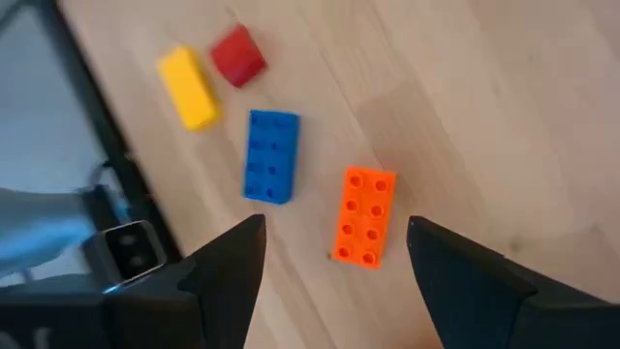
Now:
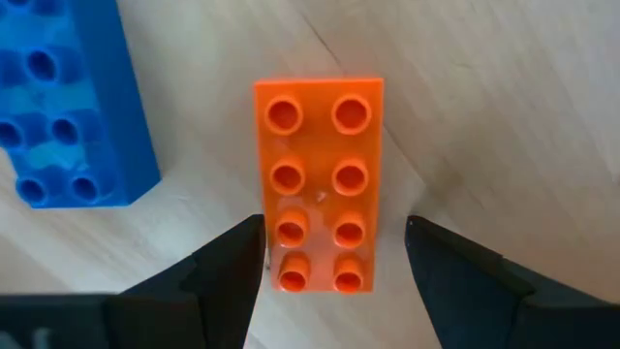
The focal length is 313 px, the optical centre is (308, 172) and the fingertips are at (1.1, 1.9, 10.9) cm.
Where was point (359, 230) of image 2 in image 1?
[376, 234]
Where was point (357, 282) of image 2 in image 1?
[372, 260]
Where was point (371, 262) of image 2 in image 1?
[379, 250]
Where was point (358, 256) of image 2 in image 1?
[374, 246]
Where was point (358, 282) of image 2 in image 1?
[372, 260]
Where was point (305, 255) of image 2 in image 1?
[351, 241]
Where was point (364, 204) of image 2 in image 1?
[380, 223]
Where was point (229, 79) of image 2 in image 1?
[337, 163]
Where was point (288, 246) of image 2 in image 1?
[344, 235]
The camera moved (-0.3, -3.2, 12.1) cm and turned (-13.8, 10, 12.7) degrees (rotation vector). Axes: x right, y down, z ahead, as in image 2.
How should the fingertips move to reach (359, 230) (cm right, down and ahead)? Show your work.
In image 1: (376, 234)
Lens distortion: small
With the camera's turn undone = (376, 234) rotated by (13.8, -10, -12.7) degrees = (323, 148)
Shift in y = 148 − 230 = -82 px
Pixels from centre = 148 − 172 = -24 px
Depth = (focal length × move down − pixels from centre × move ahead) ÷ shift = (313 × (-3.2) − (-24) × 12.1) ÷ (-82) = (-1001.6 − (-290.4)) ÷ (-82) = -711.2 ÷ (-82) = 8.7 cm
Right of the camera = (x − centre x) × depth ÷ focal length = (359 − 308) × 8.7 ÷ 313 = 1.4 cm
Down from the camera = (y − centre y) × depth ÷ focal length = (230 − 172) × 8.7 ÷ 313 = 1.6 cm
Offset = (right, down, depth) − fingertips = (1.4, 1.6, 8.7) − (1.1, 1.9, 10.9) = (0.3, -0.3, -2.2) cm
Is that point where the fingertips would close? maybe
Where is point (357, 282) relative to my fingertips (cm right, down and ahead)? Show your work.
In image 1: (372, 260)
Lens distortion: small
With the camera's turn undone = (372, 260) rotated by (13.8, -10, -12.7) degrees = (324, 172)
Shift in y = 172 − 282 = -110 px
Pixels from centre = 172 − 172 = 0 px
Depth = (focal length × move down − pixels from centre × move ahead) ÷ shift = (313 × (-3.2) − 0 × 12.1) ÷ (-110) = (-1001.6 − 0) ÷ (-110) = -1001.6 ÷ (-110) = 9.1 cm
Right of the camera = (x − centre x) × depth ÷ focal length = (357 − 308) × 9.1 ÷ 313 = 1.4 cm
Down from the camera = (y − centre y) × depth ÷ focal length = (282 − 172) × 9.1 ÷ 313 = 3.2 cm
Offset = (right, down, depth) − fingertips = (1.4, 3.2, 9.1) − (1.1, 1.9, 10.9) = (0.3, 1.3, -1.8) cm
Is that point where the fingertips would close? yes
